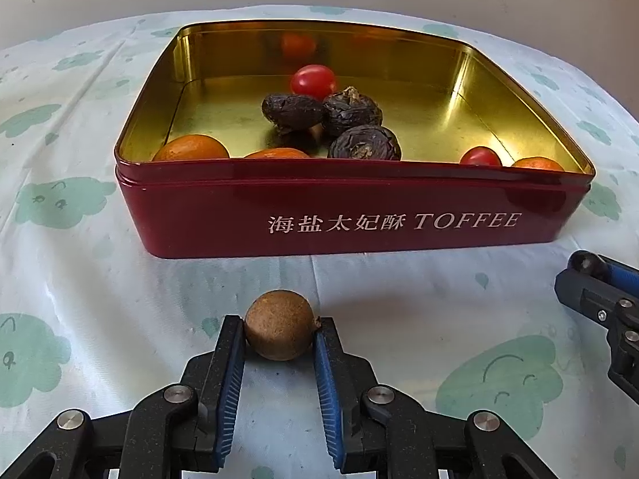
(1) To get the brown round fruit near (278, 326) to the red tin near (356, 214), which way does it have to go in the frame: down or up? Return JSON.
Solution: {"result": "up"}
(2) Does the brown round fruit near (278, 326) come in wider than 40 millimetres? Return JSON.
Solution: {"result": false}
